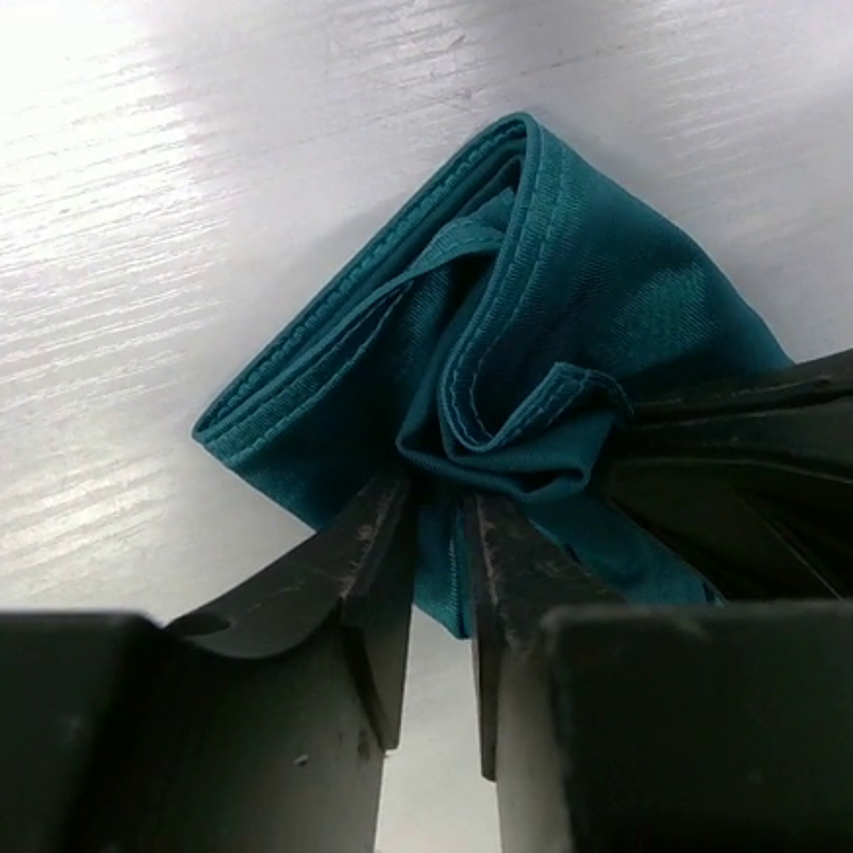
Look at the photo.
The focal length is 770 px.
Distance the end effector must still advance to draw level with the cloth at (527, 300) in centimeters? Round it. Tell me briefly. Answer: Looks like 1cm.
Should the hand be moved left or right to match up with the cloth? Tell me briefly. Answer: Right, judging by the image.
